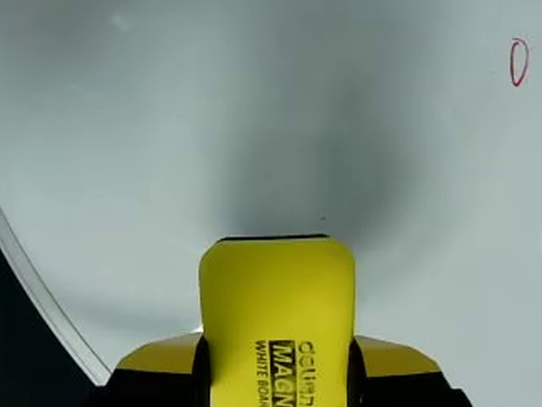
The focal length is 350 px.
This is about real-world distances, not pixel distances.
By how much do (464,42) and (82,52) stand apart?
0.811 feet

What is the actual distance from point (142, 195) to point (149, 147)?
0.089ft

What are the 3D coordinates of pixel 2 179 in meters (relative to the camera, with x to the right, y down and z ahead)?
(-0.180, -0.014, 0.185)

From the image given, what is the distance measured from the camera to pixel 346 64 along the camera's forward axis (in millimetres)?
186

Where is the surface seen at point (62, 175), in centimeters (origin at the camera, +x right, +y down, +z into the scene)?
(-12.6, -1.5, 18.5)

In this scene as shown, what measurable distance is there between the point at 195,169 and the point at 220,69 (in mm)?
58

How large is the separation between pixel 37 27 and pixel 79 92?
0.242 feet

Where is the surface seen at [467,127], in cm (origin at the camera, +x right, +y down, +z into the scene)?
(12.0, -4.5, 18.6)

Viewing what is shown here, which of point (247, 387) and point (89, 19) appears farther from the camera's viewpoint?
point (89, 19)

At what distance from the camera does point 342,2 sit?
0.187 m

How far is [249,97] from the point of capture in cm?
18.6

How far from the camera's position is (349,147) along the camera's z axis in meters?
0.186

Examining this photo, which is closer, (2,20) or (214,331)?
(214,331)

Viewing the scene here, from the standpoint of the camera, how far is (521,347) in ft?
0.610

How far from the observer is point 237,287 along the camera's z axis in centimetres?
9.7

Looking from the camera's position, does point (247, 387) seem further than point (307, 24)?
No

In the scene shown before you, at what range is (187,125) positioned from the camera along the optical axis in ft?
0.610

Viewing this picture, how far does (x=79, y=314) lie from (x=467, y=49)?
297 millimetres

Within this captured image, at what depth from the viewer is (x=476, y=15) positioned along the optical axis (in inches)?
7.35

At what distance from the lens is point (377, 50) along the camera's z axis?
18.6cm

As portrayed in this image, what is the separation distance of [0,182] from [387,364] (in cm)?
24.2
